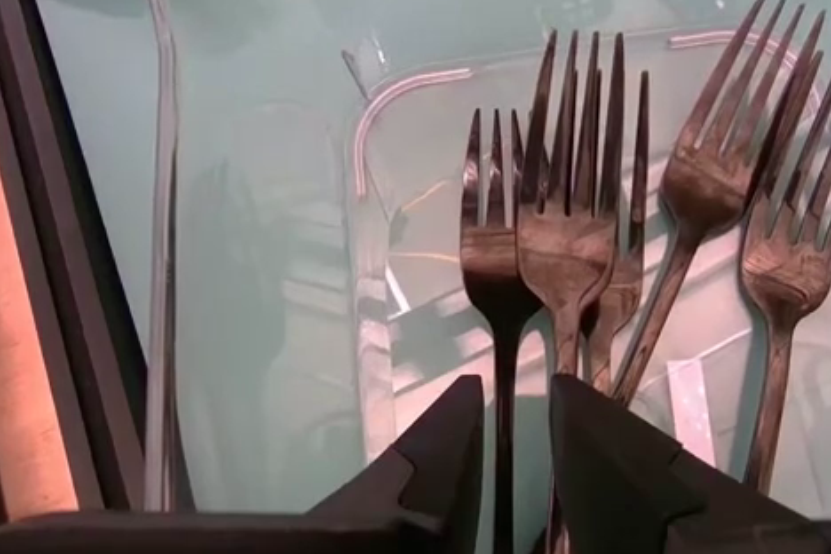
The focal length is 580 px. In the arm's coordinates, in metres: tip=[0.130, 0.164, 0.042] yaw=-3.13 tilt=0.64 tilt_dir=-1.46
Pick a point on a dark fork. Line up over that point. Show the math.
Dark fork: pixel (503, 299)
Spot straight below the gripper: (511, 415)
Offset right in the picture ~ -0.002 m
Offset up in the picture ~ 0.029 m
Picture right, in the arm's axes = (cos(yaw), sin(yaw)) = (cos(-3.13), sin(-3.13)) = (-1.000, -0.012)
Picture up, in the arm's axes = (-sin(yaw), cos(yaw)) = (0.012, -1.000)
Move = offset right * picture right + offset up * picture up = -0.002 * (-1.000, -0.012) + 0.029 * (0.012, -1.000) = (0.002, -0.029) m
Target = tip + move = (0.130, 0.164) + (0.002, -0.029) = (0.132, 0.135) m
Length of the move = sqrt(0.002**2 + (-0.029)**2) = 0.029 m
Lined up to begin with (within 0.02 m)? 0.029 >= 0.02, so no
